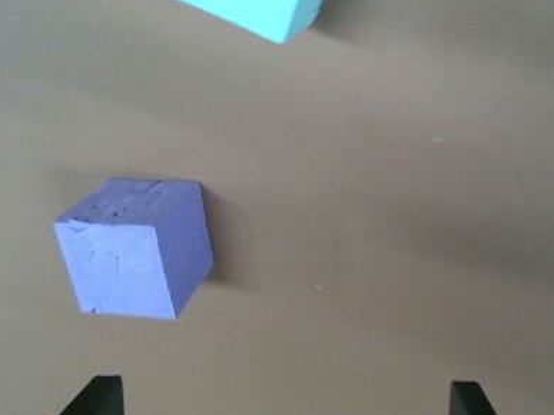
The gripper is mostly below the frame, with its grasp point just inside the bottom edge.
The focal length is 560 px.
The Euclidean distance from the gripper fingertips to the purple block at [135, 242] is 16.2 cm.
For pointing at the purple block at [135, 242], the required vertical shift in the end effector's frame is up.
